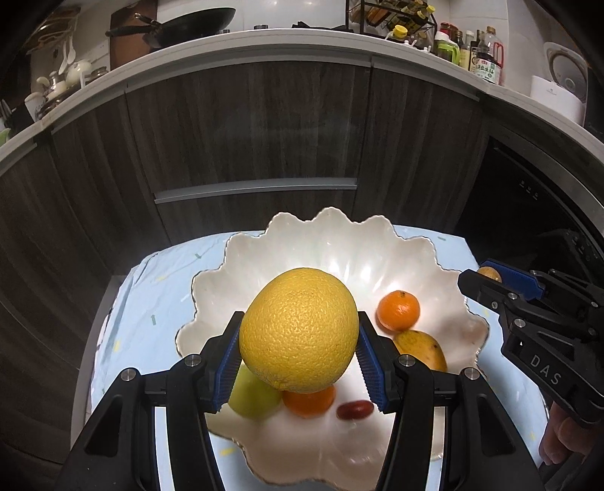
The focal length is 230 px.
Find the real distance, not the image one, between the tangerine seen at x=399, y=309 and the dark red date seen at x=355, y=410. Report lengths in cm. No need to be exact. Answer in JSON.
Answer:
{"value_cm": 11}
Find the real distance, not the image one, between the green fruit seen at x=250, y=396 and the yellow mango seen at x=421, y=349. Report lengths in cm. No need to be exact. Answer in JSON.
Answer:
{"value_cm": 15}
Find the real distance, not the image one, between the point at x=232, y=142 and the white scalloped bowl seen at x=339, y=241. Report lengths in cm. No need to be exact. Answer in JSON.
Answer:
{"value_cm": 39}
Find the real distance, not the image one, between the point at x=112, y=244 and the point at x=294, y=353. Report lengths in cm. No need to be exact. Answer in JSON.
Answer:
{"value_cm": 89}
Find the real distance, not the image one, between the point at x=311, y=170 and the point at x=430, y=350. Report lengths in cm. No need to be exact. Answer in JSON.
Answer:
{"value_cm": 51}
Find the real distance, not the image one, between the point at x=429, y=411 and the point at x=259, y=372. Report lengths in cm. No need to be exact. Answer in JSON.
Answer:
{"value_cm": 6}
